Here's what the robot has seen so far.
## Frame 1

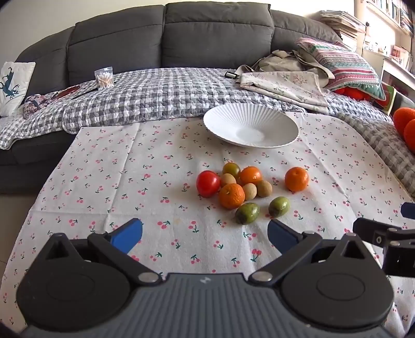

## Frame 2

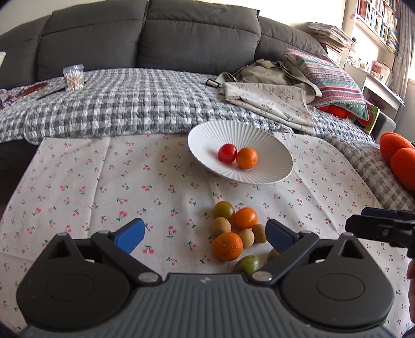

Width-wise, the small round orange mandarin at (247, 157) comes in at 4.3cm.
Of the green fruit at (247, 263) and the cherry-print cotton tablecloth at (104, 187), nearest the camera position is the green fruit.
